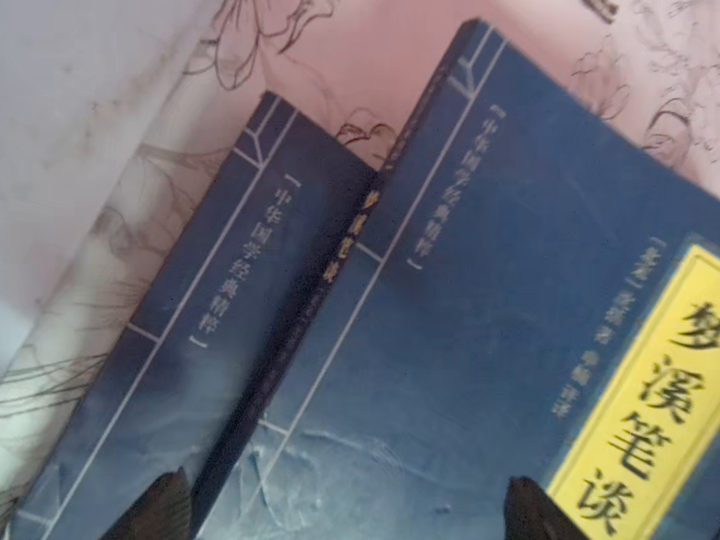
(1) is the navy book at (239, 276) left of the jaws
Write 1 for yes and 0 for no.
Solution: 1
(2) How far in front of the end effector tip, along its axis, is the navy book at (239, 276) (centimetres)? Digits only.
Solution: 3.6
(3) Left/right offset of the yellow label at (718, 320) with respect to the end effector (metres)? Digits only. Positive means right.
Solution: 0.116
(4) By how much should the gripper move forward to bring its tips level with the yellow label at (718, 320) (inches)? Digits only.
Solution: 1.9
